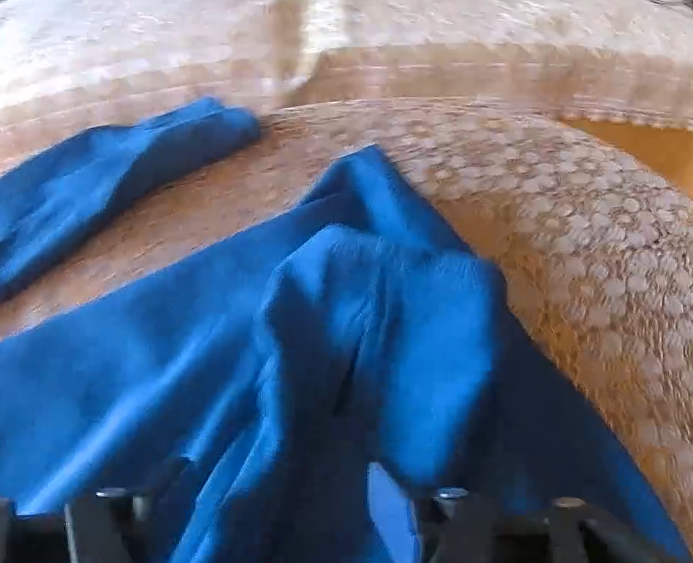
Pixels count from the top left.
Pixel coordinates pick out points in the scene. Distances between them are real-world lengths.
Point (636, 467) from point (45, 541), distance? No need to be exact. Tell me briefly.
Close to 201 millimetres.
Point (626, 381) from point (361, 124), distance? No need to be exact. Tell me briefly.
Close to 204 millimetres.
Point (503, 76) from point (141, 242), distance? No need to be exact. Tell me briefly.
Close to 437 millimetres.
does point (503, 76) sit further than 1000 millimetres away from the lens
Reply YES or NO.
NO.
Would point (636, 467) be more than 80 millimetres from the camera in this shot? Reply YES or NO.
YES.
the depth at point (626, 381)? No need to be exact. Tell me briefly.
Roughly 208 millimetres from the viewpoint.
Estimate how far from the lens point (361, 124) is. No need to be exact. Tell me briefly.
314 millimetres.
